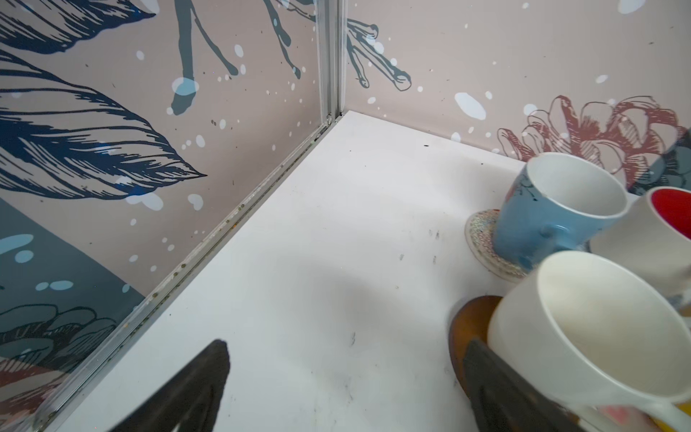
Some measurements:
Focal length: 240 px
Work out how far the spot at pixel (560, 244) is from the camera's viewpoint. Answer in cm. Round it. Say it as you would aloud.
Twenty-two centimetres.
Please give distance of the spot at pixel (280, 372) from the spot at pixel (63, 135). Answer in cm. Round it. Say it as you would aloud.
Twenty-six centimetres.
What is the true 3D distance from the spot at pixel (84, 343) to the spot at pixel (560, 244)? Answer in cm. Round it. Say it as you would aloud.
Forty-nine centimetres.
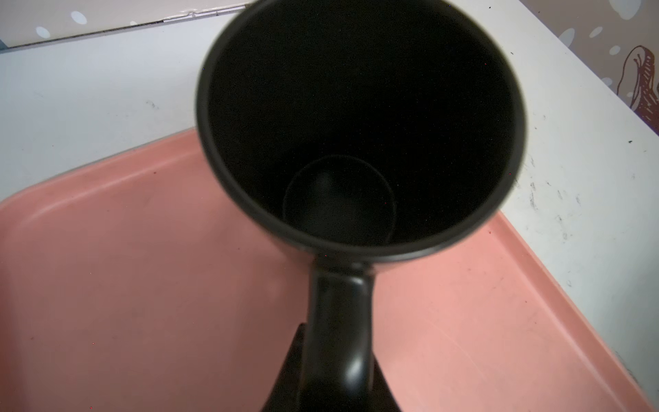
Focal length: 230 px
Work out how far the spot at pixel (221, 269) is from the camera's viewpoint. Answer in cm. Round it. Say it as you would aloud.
Thirteen centimetres.
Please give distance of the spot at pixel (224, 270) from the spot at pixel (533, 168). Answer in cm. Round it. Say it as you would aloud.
Twenty-five centimetres.
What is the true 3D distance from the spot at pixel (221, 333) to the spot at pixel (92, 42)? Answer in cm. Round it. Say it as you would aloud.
Twenty-two centimetres.
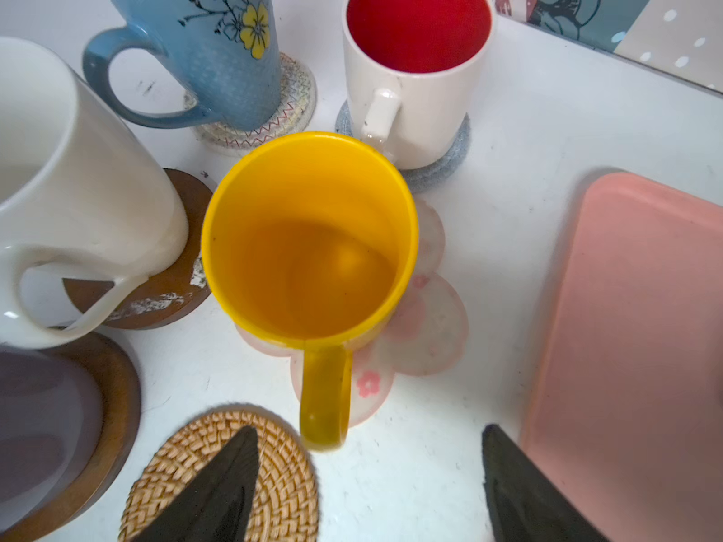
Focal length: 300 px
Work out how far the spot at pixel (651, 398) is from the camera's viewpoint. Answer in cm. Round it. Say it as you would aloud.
Nineteen centimetres.
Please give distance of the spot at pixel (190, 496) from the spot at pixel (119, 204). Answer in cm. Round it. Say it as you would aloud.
Twelve centimetres.
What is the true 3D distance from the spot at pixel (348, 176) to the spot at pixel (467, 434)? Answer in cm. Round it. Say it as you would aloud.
Sixteen centimetres.
